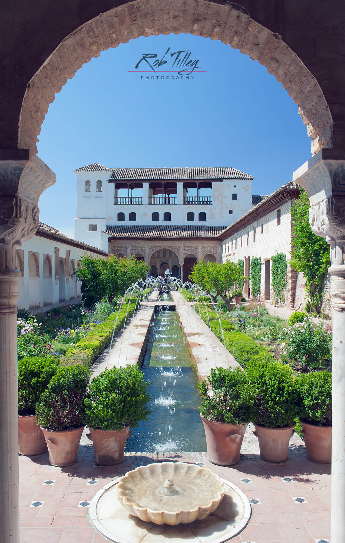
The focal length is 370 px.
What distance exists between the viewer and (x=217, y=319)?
12500 millimetres

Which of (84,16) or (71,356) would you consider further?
(71,356)

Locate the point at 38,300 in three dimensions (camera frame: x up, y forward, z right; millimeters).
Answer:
(-1239, 15617, -5695)

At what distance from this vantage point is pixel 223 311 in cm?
1631

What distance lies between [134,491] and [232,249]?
25.4m

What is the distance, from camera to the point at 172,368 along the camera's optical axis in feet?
27.3

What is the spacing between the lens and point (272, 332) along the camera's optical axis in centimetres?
1023

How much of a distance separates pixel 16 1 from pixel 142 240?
31.5 metres

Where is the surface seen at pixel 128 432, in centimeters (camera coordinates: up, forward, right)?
(-163, 373, -45)

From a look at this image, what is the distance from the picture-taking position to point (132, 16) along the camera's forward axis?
8.16 ft

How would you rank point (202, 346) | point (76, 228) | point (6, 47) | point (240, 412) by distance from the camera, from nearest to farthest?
point (6, 47)
point (240, 412)
point (202, 346)
point (76, 228)

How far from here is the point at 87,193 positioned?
1442 inches

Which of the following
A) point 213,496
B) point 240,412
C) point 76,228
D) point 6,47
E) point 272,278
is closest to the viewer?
point 6,47

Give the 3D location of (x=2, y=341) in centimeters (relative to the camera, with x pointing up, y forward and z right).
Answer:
(-43, 227, -105)

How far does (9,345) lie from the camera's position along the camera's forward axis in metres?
2.30

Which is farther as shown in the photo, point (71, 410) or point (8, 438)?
point (71, 410)

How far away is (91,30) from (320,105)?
1575 millimetres

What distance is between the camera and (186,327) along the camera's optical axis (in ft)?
39.0

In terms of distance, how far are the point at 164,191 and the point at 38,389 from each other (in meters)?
35.7

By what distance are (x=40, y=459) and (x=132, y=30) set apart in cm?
397

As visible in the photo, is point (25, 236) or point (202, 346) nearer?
point (25, 236)

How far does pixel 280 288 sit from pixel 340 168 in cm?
1358

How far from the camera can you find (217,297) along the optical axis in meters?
21.0
